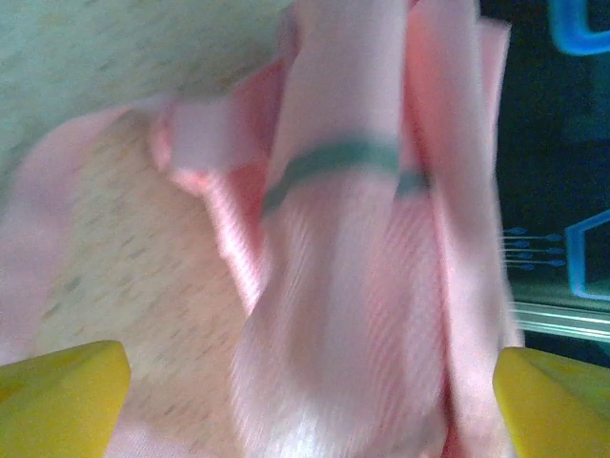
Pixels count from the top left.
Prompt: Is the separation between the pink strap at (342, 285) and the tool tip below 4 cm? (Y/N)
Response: Y.

